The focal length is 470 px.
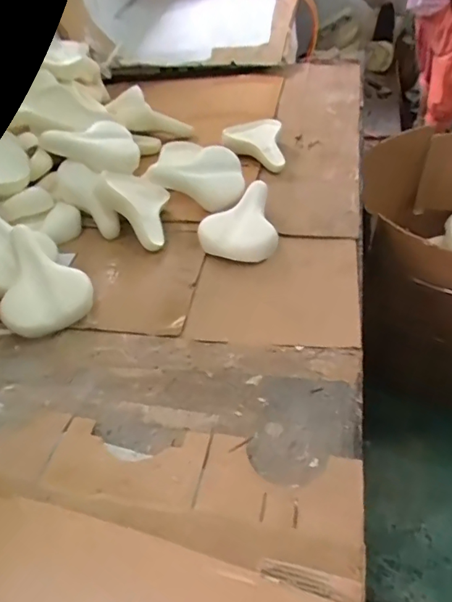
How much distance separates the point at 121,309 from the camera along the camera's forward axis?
3.590 feet

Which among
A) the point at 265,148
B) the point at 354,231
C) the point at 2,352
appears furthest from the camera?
the point at 265,148

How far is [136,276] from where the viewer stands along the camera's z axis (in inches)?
45.77

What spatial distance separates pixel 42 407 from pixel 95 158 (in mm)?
727

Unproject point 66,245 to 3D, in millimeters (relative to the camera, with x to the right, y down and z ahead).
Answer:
(-434, -150, 1274)

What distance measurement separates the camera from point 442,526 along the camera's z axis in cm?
140.9

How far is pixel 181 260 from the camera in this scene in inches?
45.90

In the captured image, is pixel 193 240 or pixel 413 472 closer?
pixel 193 240

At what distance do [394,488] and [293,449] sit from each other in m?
0.96

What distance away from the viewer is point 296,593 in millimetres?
565

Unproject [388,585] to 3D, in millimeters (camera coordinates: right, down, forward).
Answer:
(432, 755, 1244)

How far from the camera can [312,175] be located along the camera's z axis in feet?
4.90

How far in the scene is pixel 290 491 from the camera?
2.250 ft

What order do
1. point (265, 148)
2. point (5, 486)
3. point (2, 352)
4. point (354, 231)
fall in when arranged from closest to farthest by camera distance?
1. point (5, 486)
2. point (2, 352)
3. point (354, 231)
4. point (265, 148)

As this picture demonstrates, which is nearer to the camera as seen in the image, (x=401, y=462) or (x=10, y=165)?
(x=10, y=165)

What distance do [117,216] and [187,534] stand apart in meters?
0.86

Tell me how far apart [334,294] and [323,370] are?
25.6 centimetres

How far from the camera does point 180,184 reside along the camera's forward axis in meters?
1.31

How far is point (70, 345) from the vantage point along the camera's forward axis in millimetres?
981

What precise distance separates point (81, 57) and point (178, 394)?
4.554 feet

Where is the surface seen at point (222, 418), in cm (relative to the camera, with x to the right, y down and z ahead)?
(-0.6, 20.3, 80.9)

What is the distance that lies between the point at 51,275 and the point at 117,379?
0.31 m
